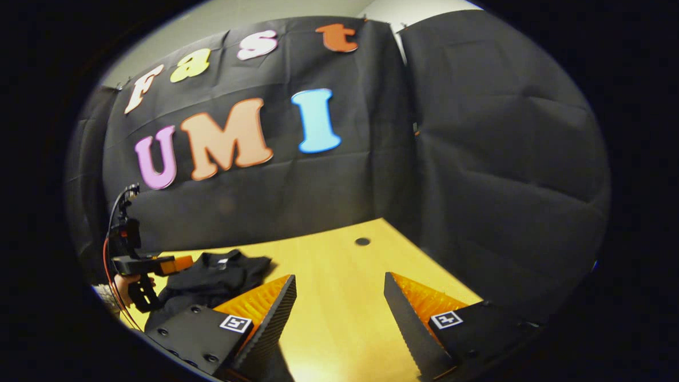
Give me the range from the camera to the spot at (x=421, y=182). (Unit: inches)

37.7 in

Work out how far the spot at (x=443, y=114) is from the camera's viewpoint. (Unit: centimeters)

72.6 cm

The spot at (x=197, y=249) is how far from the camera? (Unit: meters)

0.659 m

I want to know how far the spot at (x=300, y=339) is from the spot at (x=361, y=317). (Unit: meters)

0.136 m

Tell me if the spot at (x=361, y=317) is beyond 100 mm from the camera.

yes

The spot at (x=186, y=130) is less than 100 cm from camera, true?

yes

